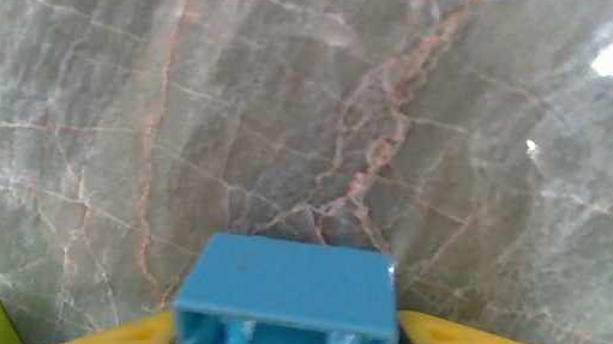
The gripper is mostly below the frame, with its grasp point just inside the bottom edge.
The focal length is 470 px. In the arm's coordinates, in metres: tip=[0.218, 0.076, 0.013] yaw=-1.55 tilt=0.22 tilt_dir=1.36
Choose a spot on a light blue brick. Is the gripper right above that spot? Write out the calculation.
Light blue brick: pixel (286, 308)
Where the gripper would land: (292, 330)
Gap right in the picture ≈ 0.003 m
Gap up in the picture ≈ 0.023 m
Picture right, in the arm's axes = (cos(yaw), sin(yaw)) = (cos(-1.55), sin(-1.55)) = (0.021, -1.000)
Picture up, in the arm's axes = (-sin(yaw), cos(yaw)) = (1.000, 0.021)
Move = gap right · picture right + gap up · picture up = 0.003 · (0.021, -1.000) + 0.023 · (1.000, 0.021) = (0.023, -0.003) m
Goal = tip + move = (0.218, 0.076) + (0.023, -0.003) = (0.241, 0.073) m
Distance to move = √(0.023² + (-0.003)²) = 0.023 m
Lined up (within 0.02 m)? 0.023 ≥ 0.02, so no
